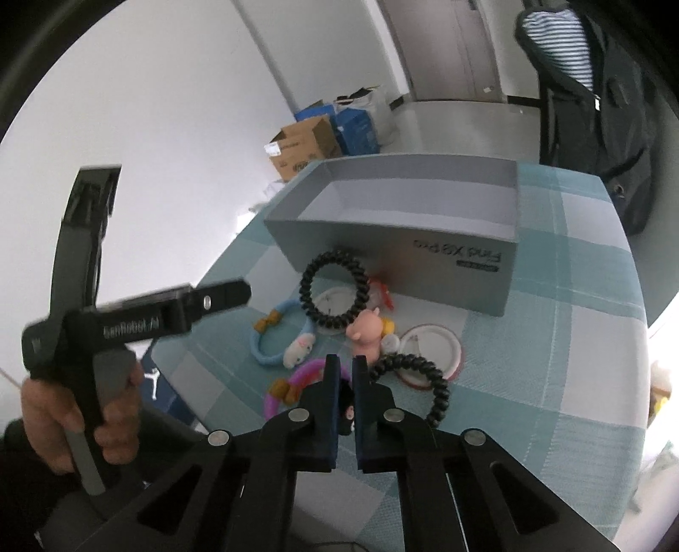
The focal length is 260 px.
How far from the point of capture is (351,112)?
109.3 cm

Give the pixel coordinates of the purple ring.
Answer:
[295, 379]

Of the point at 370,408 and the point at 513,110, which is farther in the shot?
the point at 513,110

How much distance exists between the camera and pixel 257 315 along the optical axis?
0.221m

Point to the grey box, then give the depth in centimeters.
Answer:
(425, 250), 13.7 centimeters

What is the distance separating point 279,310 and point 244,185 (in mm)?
1025

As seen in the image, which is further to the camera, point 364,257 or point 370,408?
point 364,257

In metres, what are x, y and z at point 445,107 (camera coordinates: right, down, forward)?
(0.788, -1.490, 1.585)

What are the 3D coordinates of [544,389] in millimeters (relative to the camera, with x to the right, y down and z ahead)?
(110, 53, 108)

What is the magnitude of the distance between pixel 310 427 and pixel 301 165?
44.14 inches

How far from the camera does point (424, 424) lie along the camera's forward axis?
0.072m

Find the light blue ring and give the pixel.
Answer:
[277,335]

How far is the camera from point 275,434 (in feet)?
0.224

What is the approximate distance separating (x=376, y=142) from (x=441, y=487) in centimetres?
149.8

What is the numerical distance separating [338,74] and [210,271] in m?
1.666

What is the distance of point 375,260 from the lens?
6.60 inches

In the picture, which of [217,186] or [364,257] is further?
[217,186]

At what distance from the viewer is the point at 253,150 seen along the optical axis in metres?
0.991

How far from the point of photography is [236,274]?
0.893ft

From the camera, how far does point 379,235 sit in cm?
14.6
